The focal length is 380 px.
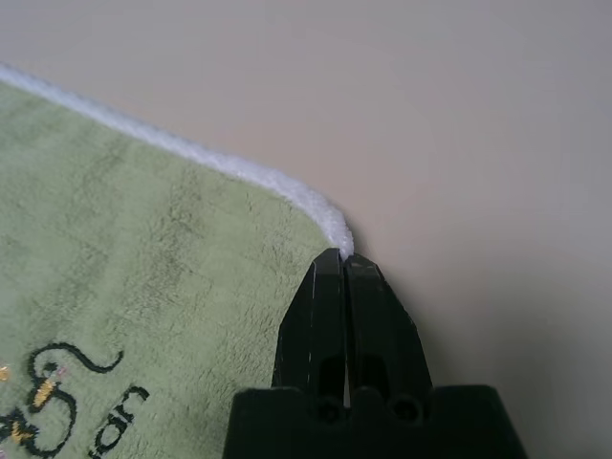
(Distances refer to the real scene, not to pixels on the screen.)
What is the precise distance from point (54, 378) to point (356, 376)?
10.2cm

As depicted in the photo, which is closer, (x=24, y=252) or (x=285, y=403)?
(x=285, y=403)

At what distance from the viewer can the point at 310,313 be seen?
0.096m

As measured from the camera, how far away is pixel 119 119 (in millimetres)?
171

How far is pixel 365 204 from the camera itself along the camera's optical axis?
0.152 metres

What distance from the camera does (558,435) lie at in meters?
0.119

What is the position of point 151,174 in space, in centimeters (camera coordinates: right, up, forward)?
(-6.2, 2.5, 15.4)

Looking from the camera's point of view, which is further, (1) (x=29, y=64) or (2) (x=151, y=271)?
(1) (x=29, y=64)

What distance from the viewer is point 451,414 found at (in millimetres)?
63

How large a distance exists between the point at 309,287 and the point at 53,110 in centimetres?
15.6

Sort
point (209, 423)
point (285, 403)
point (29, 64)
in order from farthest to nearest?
point (29, 64) > point (209, 423) > point (285, 403)

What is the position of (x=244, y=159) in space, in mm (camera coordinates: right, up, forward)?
(-24, 32, 158)

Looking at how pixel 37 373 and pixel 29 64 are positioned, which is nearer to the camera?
pixel 37 373

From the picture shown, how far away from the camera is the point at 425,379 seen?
77 mm

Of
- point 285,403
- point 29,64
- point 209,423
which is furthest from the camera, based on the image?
point 29,64

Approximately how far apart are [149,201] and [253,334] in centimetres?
6.8

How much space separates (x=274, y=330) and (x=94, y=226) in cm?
8.2

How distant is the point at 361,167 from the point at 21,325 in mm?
139

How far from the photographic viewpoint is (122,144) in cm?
16.3

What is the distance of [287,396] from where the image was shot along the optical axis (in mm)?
68

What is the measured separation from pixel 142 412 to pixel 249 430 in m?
0.075

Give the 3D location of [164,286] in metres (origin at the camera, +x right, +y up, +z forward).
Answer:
(-0.049, -0.018, 0.135)

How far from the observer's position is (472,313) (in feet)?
0.441
